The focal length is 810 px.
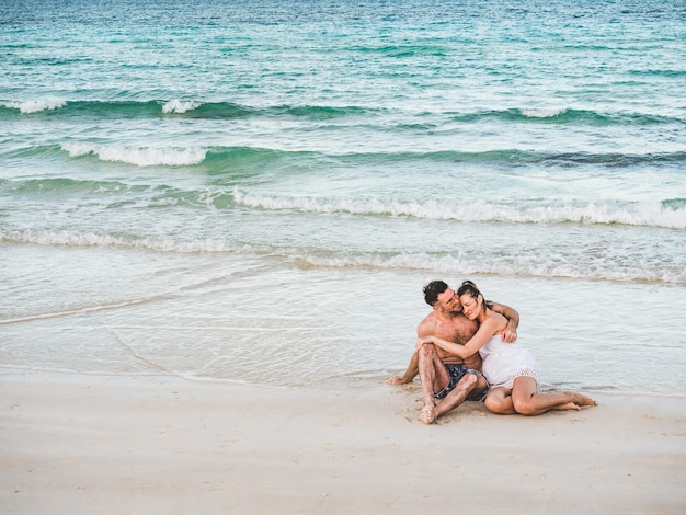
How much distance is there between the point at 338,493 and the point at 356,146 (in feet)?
40.5

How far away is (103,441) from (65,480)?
1.81ft

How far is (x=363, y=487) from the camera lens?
4.76m

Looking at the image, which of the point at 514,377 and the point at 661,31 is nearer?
the point at 514,377

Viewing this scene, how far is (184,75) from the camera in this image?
26578 mm

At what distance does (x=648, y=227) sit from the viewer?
1108 cm

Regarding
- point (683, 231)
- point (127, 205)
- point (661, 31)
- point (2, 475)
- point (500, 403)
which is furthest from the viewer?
point (661, 31)

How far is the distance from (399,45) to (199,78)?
9289 millimetres

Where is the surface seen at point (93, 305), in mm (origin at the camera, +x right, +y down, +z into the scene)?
(-2588, 495, 8438)

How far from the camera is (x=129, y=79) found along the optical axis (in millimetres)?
25859

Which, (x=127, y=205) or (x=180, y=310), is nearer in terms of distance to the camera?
(x=180, y=310)

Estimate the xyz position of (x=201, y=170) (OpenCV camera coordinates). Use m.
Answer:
(-2.66, -1.64, 15.26)

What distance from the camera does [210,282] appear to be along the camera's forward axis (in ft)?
30.2

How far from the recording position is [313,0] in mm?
65125

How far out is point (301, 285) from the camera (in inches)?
355

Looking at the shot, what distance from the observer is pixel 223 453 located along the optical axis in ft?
17.0

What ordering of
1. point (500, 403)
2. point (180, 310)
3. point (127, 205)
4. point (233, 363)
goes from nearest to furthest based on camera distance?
point (500, 403)
point (233, 363)
point (180, 310)
point (127, 205)

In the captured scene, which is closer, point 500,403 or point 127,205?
point 500,403

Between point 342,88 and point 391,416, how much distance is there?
712 inches

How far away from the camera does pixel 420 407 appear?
19.7 feet

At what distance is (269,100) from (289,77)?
12.3 ft

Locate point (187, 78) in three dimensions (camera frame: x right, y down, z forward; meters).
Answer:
(-4.93, -5.70, 25.86)

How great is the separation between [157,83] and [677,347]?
815 inches
